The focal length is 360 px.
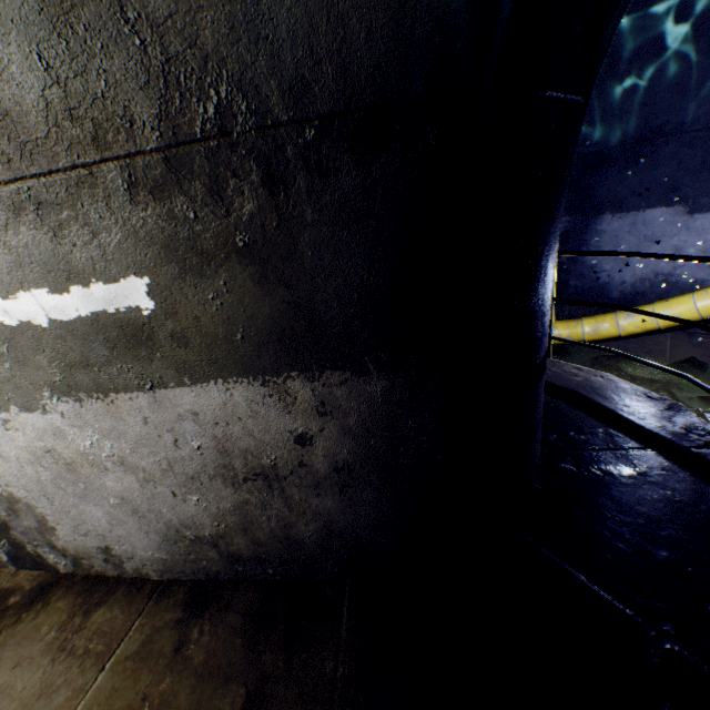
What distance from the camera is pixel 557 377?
3.78 m

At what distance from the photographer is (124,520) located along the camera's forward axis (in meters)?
2.08

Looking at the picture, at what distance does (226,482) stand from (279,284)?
113 cm

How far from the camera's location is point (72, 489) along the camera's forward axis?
2047 millimetres

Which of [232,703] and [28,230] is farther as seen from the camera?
[232,703]

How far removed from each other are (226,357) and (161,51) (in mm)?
1025

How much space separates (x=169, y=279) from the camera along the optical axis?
1.40m

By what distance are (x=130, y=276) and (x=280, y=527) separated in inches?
57.4

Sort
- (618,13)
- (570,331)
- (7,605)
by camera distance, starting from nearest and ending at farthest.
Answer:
(618,13)
(7,605)
(570,331)

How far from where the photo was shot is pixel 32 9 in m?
0.95

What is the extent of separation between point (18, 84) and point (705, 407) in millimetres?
6193

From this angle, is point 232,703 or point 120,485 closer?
point 232,703

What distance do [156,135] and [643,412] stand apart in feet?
12.6

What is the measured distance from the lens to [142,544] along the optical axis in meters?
2.15

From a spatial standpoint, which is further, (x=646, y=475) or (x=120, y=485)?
(x=646, y=475)

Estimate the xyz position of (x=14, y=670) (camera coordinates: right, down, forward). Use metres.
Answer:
(-1.81, 1.68, 1.89)

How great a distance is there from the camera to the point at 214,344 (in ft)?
5.00

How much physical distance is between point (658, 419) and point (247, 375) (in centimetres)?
329

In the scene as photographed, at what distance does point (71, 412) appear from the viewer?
5.83 ft

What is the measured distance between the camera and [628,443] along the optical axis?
2729 millimetres

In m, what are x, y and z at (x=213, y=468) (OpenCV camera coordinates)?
(-0.73, 0.59, 1.84)

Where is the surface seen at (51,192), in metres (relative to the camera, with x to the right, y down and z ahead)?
(-1.08, -0.58, 1.26)

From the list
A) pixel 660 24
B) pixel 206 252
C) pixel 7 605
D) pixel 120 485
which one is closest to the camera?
pixel 206 252
